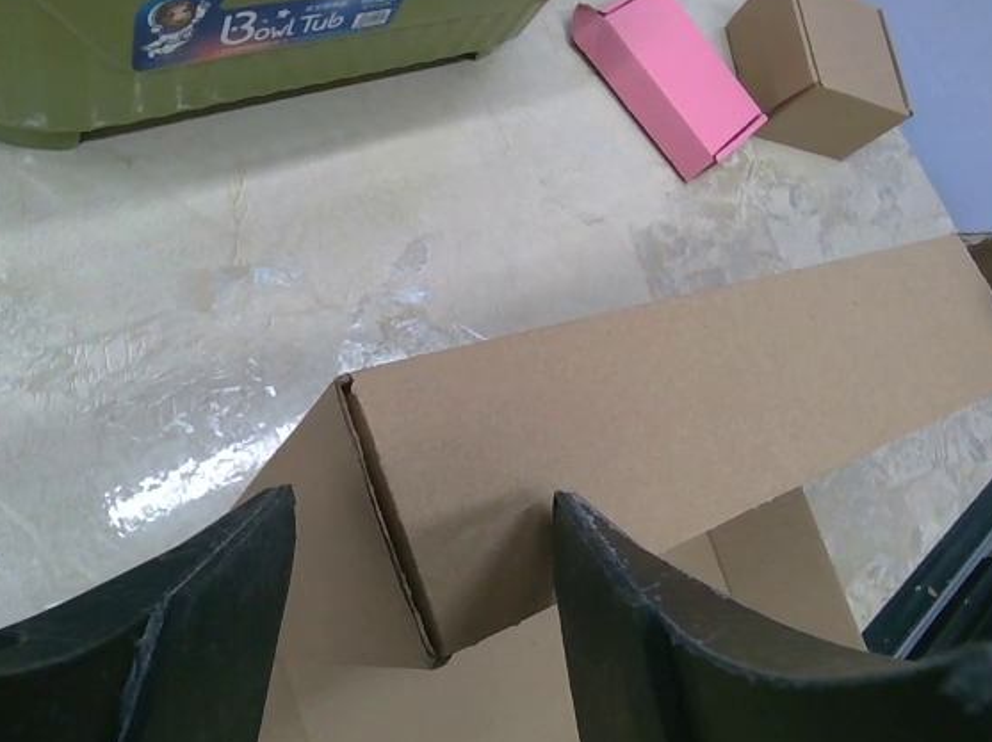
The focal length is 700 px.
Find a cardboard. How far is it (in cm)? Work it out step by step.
Pixel: (686, 410)
Edge pixels: (607, 315), (663, 551)
Size in pixels = √((663 − 607)² + (551 − 315)²) = 243 px
Real size ≈ 5.8 cm
Distance from the camera = focal length × real size / size in pixels = 700 × 5.8 / 243 = 16.7 cm
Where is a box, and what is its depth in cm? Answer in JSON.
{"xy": [813, 52], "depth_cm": 48.7}
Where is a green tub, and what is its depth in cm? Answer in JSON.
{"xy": [41, 52], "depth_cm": 23.5}
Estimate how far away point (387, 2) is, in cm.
30.1
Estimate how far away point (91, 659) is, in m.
0.065
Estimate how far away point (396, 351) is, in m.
0.351
